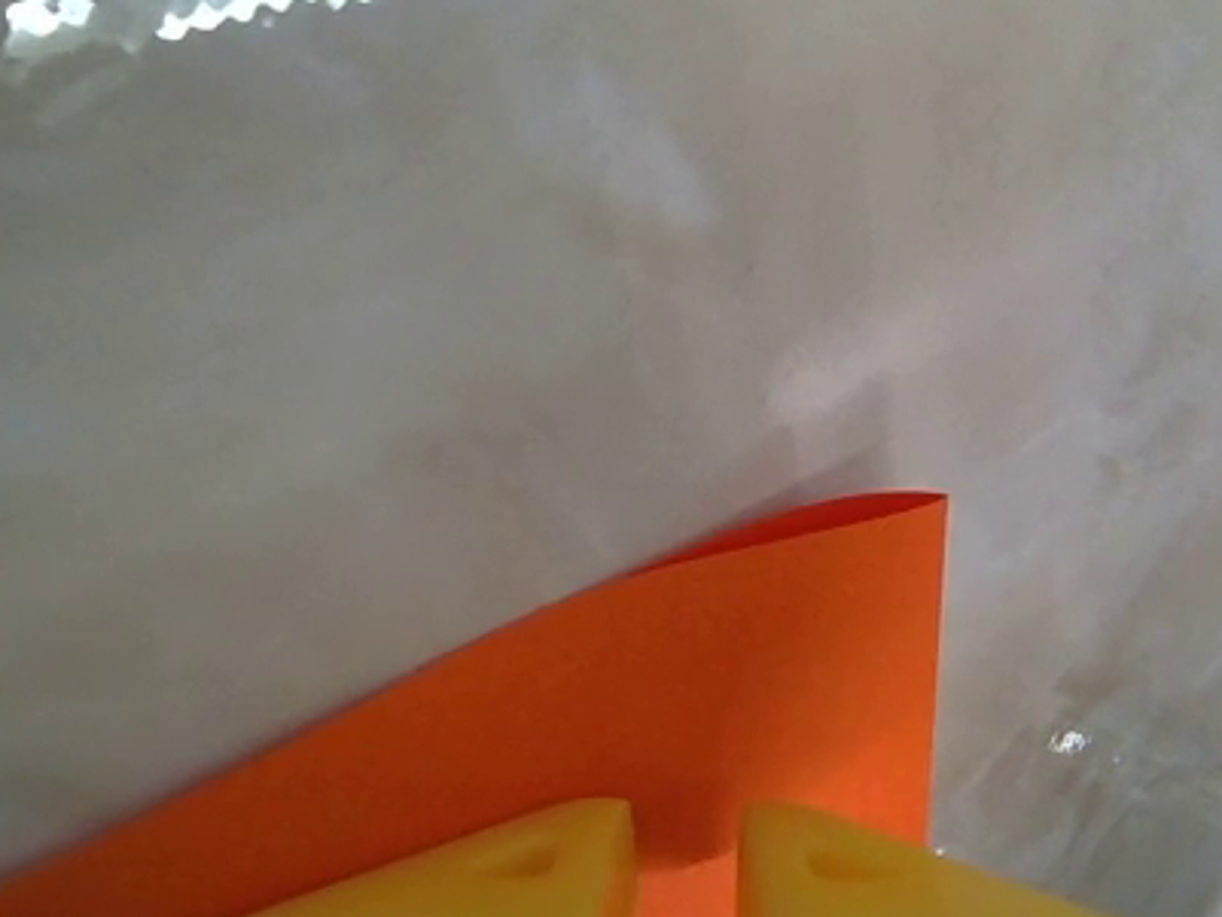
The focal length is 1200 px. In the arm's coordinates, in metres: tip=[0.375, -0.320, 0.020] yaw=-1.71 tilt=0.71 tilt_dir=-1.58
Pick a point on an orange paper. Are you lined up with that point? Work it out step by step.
Orange paper: at (748, 668)
Going straight down, the gripper lands at: (675, 850)
Offset right in the picture ≈ 0.007 m
Offset up in the picture ≈ 0.015 m
Picture right, in the arm's axes = (cos(yaw), sin(yaw)) = (cos(-1.71), sin(-1.71)) = (-0.139, -0.990)
Picture up, in the arm's axes = (-sin(yaw), cos(yaw)) = (0.990, -0.139)
Move = offset right × picture right + offset up × picture up = 0.007 × (-0.139, -0.990) + 0.015 × (0.990, -0.139) = (0.014, -0.009) m
Goal = tip + move = (0.375, -0.320) + (0.014, -0.009) = (0.389, -0.329) m
Length of the move = √(0.014² + (-0.009)²) = 0.017 m
Lined up (within 0.02 m)? 0.017 < 0.02, so yes
